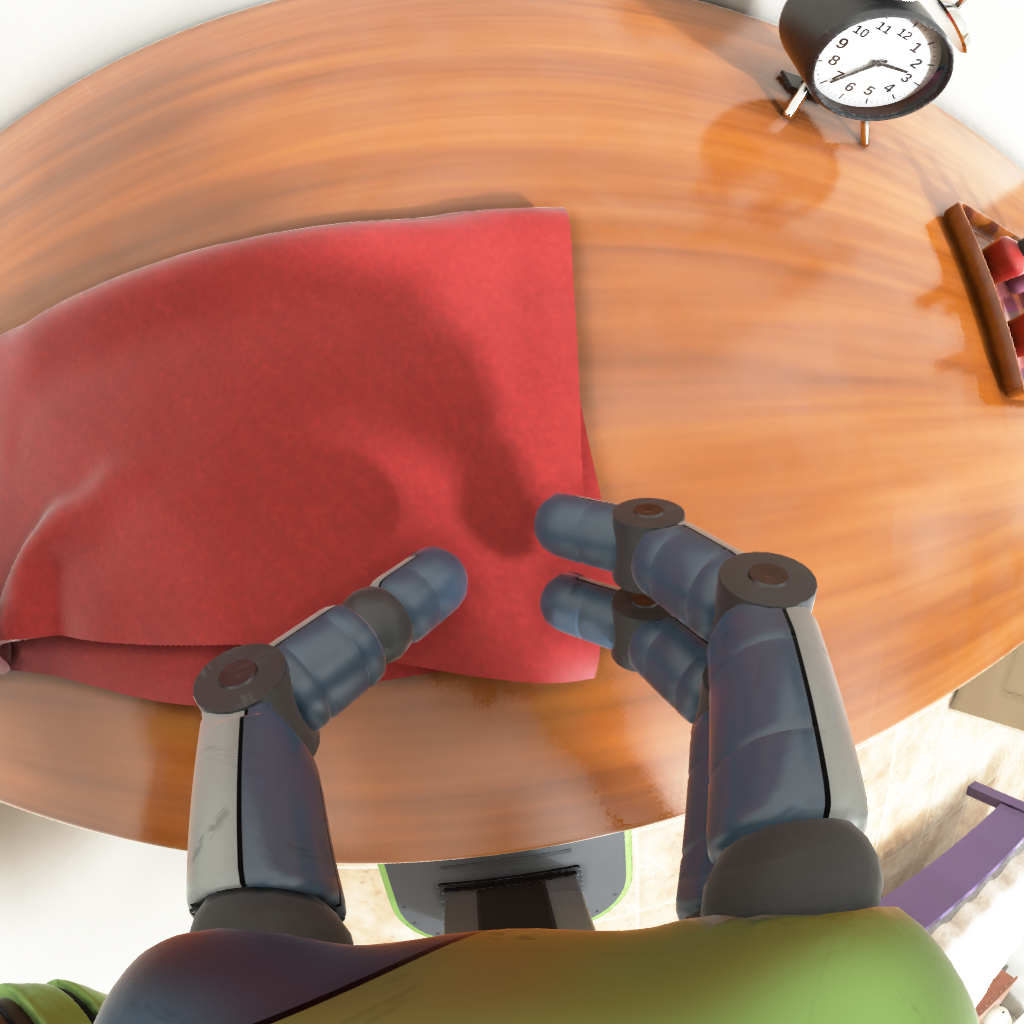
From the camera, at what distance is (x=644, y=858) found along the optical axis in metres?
1.001

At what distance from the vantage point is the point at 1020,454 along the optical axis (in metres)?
0.191

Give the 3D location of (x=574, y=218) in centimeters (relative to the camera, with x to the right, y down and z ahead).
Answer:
(2.5, -11.5, 16.6)

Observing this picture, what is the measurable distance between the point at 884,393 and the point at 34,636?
1.243 ft

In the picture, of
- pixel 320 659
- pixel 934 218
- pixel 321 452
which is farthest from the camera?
pixel 934 218

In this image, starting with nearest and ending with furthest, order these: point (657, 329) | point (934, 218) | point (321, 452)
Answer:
point (321, 452)
point (657, 329)
point (934, 218)

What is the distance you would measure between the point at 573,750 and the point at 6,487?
0.855 feet

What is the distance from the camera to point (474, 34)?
0.552 ft

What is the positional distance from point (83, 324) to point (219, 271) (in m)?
0.068

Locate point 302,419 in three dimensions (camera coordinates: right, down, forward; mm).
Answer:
(-67, -30, 144)

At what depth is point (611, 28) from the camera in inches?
6.97

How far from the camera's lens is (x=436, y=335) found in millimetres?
148

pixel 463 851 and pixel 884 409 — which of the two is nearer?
pixel 463 851

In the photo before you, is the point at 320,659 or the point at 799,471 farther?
the point at 799,471

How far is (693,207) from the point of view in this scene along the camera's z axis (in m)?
0.172

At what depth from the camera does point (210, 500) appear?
5.44 inches

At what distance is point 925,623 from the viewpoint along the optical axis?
174 millimetres

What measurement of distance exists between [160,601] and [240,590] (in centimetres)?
3.4

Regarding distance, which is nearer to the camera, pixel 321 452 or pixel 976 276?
pixel 321 452

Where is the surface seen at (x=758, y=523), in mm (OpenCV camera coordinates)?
(93, 4, 166)

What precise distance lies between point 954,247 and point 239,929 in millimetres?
433

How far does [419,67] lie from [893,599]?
340 mm

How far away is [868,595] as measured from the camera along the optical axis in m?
0.171
